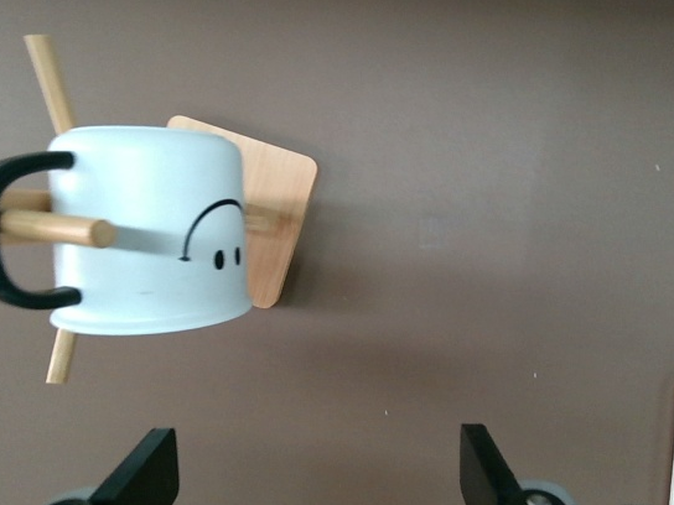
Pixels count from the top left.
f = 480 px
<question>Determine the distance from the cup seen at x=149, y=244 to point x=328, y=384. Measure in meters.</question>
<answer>0.330 meters</answer>
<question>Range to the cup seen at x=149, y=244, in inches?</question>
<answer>The depth is 8.1 inches.</answer>
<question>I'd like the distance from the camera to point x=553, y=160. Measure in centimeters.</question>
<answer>Point x=553, y=160 sits about 44.7 centimeters away.</answer>
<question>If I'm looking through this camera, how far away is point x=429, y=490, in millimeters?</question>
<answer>Its depth is about 491 millimeters.</answer>
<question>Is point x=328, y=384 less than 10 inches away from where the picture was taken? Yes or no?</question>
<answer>No</answer>
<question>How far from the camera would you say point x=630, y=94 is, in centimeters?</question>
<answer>43.2 centimeters.</answer>
